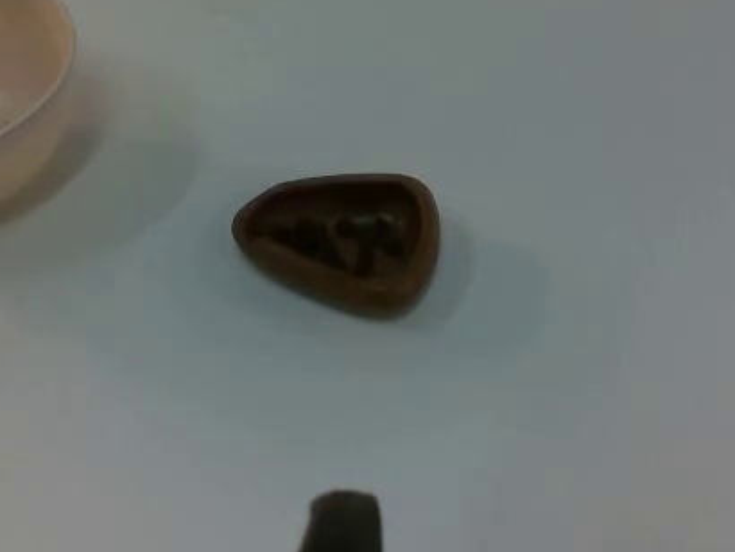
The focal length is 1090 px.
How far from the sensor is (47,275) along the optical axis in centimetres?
50.0

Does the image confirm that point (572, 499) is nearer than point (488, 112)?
Yes

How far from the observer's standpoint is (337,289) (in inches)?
18.76

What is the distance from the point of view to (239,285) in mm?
499

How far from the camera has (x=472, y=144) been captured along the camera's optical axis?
56.3 cm

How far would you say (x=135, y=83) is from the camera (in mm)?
589

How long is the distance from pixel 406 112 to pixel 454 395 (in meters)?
0.18

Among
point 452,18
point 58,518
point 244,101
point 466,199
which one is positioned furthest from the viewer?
point 452,18

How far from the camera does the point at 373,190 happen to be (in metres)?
0.51

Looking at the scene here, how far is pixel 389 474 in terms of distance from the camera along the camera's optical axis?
1.436 feet

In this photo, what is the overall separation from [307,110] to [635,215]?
0.18 m

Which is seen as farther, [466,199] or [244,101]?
[244,101]

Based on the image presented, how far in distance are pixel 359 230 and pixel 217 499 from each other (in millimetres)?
144

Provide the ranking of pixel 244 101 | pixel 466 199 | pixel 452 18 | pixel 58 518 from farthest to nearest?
pixel 452 18, pixel 244 101, pixel 466 199, pixel 58 518

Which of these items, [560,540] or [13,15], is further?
[13,15]

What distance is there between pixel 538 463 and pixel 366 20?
298mm

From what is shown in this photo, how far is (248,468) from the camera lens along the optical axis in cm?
43.7

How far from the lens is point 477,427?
453 mm

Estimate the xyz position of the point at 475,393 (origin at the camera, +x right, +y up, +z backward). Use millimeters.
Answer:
(46, -50, -464)

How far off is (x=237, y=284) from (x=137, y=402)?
7.5 cm

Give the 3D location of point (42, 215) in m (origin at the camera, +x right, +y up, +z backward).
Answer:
(-0.158, 0.029, -0.524)

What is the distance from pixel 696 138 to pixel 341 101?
183mm

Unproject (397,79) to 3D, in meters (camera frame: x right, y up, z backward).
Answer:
(0.016, 0.107, -0.595)
